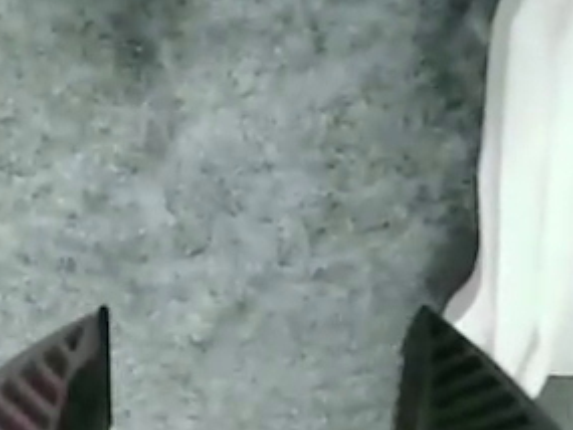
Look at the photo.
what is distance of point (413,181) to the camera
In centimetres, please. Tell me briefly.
Somewhere near 16.3 centimetres.
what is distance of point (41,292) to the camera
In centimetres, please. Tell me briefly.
Somewhere near 16.3 centimetres.
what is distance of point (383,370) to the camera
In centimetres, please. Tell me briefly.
Somewhere near 19.2 centimetres.
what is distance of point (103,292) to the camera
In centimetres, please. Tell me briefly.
Somewhere near 16.5 centimetres.
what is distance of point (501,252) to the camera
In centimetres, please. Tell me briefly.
Somewhere near 17.1 centimetres.
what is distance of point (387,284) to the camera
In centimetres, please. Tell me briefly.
Somewhere near 17.8 centimetres.
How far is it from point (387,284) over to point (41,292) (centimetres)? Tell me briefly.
Close to 6.5 centimetres.
